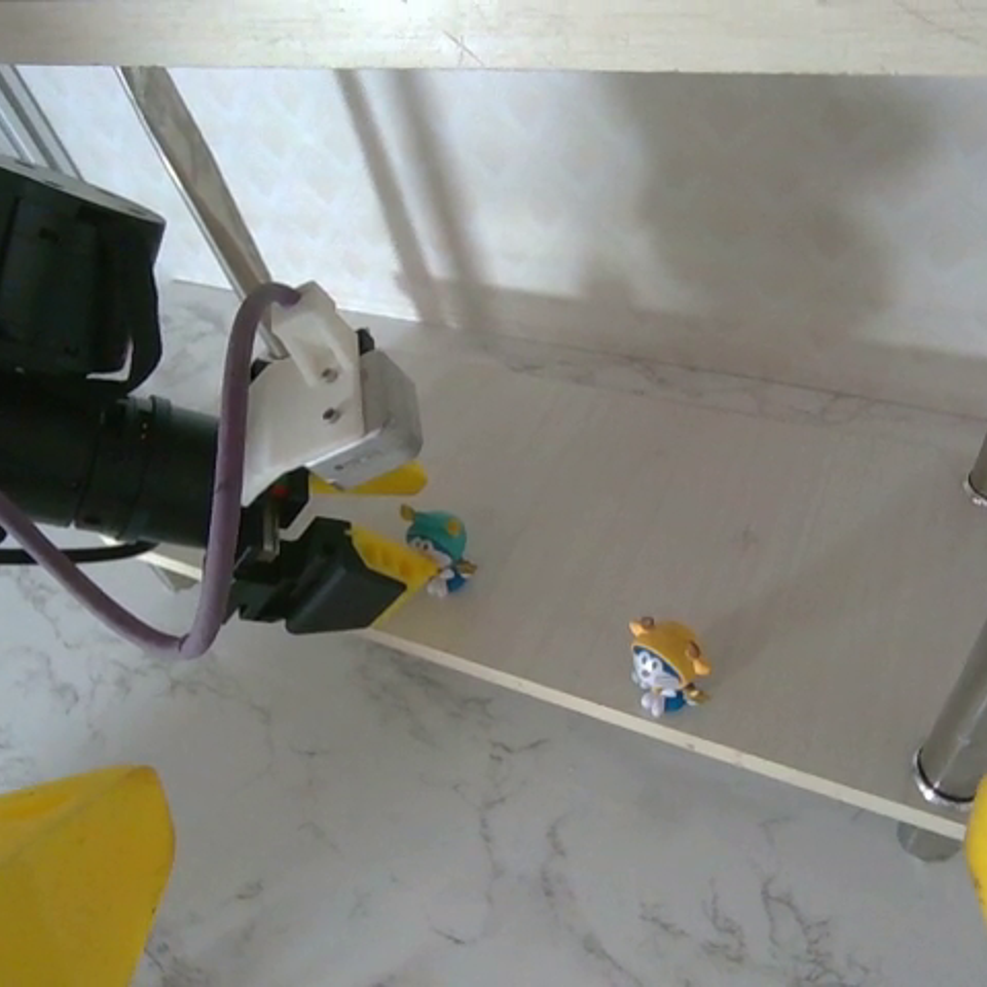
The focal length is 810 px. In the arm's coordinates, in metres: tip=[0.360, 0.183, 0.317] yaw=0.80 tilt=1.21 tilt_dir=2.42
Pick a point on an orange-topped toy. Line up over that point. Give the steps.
Orange-topped toy: at (667, 663)
Where the gripper would land: below the picture
Error right in the picture ≈ 0.014 m
Error up in the picture ≈ 0.142 m
Picture right, in the arm's axes = (cos(yaw), sin(yaw)) = (cos(0.80), sin(0.80)) = (0.697, 0.717)
Picture up, in the arm's axes = (-sin(yaw), cos(yaw)) = (-0.717, 0.697)
Move = error right × picture right + error up × picture up = 0.014 × (0.697, 0.717) + 0.142 × (-0.717, 0.697) = (-0.092, 0.109) m
Target = tip + move = (0.360, 0.183) + (-0.092, 0.109) = (0.268, 0.292) m
Distance to move = √((-0.092)² + 0.109²) = 0.143 m
Lined up already (within 0.02 m)? 0.143 ≥ 0.02, so no
